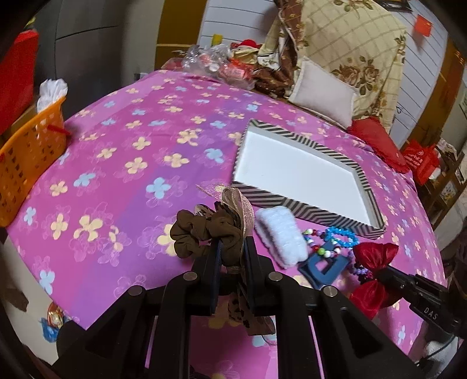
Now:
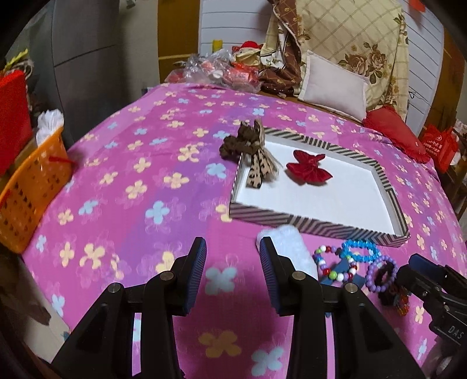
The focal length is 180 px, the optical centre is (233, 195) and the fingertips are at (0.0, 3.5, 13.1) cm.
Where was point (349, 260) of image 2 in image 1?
[333, 242]
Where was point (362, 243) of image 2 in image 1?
[343, 231]
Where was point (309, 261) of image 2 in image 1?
[300, 238]
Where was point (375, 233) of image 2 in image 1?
[355, 222]
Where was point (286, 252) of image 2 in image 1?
[281, 228]
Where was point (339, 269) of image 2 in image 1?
[326, 248]
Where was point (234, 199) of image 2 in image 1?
[235, 179]
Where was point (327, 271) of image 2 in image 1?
[316, 247]
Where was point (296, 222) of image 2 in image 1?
[288, 204]
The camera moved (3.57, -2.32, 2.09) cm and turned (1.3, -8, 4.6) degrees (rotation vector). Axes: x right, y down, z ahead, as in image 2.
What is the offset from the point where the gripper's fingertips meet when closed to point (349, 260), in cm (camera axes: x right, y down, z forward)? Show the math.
Match in image 1: (333, 242)
Lens distortion: too large to triangulate
Estimated depth ≈ 19.5 cm
Right of the camera ≈ 15.6 cm
Down from the camera ≈ 8.7 cm
From the fingertips = (right, down, depth) − fingertips = (15.6, 8.7, 19.5) − (0.0, 3.5, 13.1) = (15.6, 5.2, 6.4) cm
Would the fingertips close on that exact spot? no
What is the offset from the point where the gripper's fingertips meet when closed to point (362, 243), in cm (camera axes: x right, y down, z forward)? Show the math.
Match in image 1: (343, 231)
Lens distortion: too large to triangulate
Estimated depth ≈ 22.3 cm
Right of the camera ≈ 20.3 cm
Down from the camera ≈ 7.5 cm
From the fingertips = (right, down, depth) − fingertips = (20.3, 7.5, 22.3) − (0.0, 3.5, 13.1) = (20.3, 4.0, 9.2) cm
Would the fingertips close on that exact spot? no
